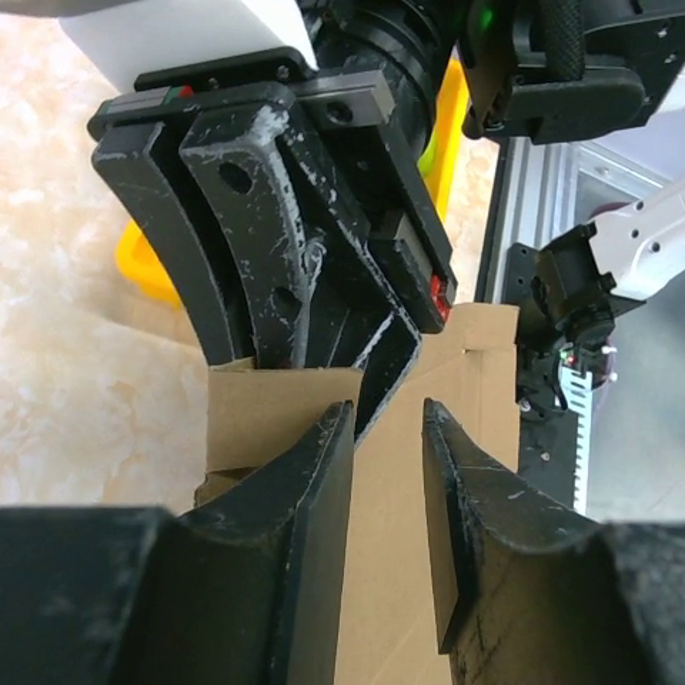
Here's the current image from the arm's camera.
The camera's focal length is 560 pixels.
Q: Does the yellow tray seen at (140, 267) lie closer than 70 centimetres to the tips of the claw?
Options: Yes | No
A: Yes
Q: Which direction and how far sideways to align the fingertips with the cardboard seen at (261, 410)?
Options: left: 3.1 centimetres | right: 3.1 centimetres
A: left: 3.1 centimetres
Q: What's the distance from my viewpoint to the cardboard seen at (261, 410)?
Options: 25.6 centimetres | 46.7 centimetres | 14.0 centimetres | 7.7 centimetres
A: 14.0 centimetres
